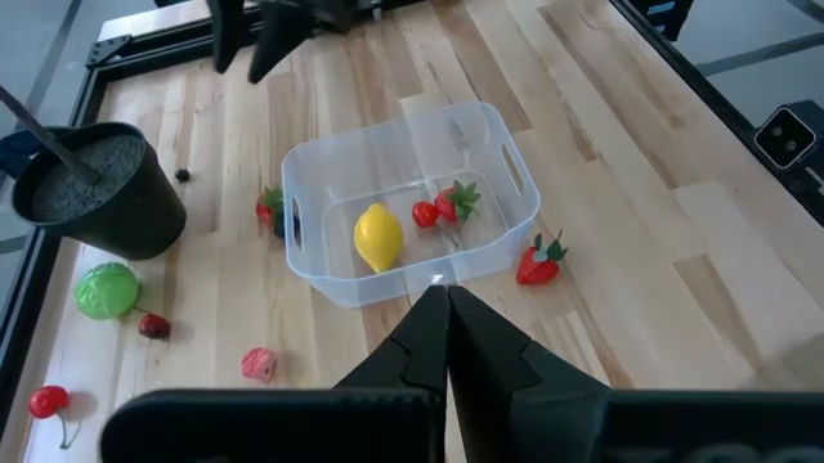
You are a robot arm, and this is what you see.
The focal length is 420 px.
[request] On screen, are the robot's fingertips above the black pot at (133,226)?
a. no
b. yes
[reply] a.
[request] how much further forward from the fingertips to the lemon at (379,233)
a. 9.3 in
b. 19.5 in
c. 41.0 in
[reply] a.
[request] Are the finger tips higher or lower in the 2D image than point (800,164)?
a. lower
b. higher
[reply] a.
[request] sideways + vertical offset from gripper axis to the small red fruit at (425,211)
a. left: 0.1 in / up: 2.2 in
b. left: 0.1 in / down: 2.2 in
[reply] b.
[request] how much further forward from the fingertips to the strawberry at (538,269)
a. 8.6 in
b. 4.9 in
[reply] a.
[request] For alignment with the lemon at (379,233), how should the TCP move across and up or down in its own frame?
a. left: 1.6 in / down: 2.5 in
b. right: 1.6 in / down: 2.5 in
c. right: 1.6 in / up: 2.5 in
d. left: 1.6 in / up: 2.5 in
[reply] a.
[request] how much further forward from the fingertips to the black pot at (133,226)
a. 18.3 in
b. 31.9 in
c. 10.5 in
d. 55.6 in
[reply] c.
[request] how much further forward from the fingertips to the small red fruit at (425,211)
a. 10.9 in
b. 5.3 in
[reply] a.
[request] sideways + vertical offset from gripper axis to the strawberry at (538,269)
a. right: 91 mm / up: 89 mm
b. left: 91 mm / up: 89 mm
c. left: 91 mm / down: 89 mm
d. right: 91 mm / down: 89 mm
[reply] d.
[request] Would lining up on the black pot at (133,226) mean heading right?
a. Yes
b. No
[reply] b.
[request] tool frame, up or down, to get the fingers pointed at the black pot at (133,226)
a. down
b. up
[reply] a.
